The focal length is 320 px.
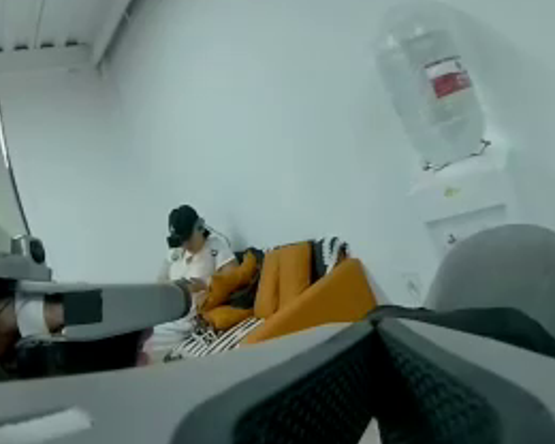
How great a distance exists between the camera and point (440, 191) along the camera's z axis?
2.806 ft

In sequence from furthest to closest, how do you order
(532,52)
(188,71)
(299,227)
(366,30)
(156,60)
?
(156,60) > (188,71) > (299,227) > (366,30) > (532,52)

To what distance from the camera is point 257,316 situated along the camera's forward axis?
1885mm

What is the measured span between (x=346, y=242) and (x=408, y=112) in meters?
0.833

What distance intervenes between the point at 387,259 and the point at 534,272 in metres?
0.998

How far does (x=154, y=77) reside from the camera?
8.489 ft

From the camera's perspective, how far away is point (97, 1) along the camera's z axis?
2.599 meters

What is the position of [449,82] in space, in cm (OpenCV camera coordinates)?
(49.3, -41.2, 80.2)

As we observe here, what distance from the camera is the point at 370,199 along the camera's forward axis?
56.46 inches

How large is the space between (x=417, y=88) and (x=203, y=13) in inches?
66.38

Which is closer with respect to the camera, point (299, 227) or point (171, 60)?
point (299, 227)

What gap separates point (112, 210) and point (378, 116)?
275.8 centimetres

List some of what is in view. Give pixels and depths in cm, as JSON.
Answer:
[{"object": "chair", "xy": [536, 265], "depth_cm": 47.4}]

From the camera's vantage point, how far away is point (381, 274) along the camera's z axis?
1.529 metres

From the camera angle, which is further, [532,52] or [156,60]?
[156,60]

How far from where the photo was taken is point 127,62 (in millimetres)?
2930

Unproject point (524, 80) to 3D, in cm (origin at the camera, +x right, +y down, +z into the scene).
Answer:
(78.5, -45.6, 78.1)

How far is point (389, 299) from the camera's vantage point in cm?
154.4
